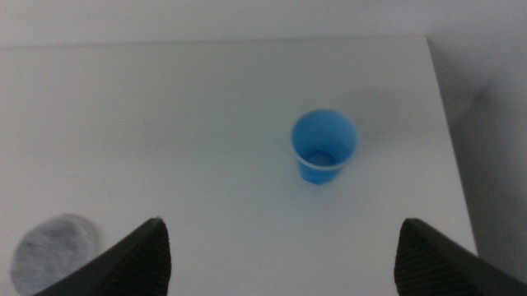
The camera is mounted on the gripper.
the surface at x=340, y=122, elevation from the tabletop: 73 mm.
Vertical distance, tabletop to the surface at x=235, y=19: 41 mm.
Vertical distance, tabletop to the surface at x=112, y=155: 0 mm.
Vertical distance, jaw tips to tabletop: 289 mm.
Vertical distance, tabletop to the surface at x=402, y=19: 27 mm.
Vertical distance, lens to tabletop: 409 mm.
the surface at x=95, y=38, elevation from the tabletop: 19 mm.
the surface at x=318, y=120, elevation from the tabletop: 68 mm.
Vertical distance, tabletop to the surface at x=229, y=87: 0 mm.
